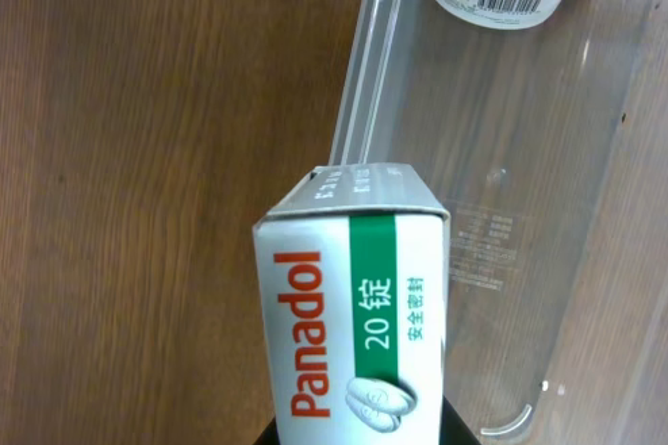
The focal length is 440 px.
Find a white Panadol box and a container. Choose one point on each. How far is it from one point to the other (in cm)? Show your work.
White Panadol box: pixel (350, 238), depth ≈ 5.5 cm
Container: pixel (594, 129), depth ≈ 22.5 cm
Difference in the image plane ≈ 13.1 cm
Depth difference = 22.5 - 5.5 = 17.0 cm
Distance = √(difference in the image plane² + depth difference²) = √(13.1² + 17.0²) = 21.5 cm
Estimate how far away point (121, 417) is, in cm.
27.6
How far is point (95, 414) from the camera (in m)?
0.28
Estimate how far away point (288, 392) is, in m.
0.06
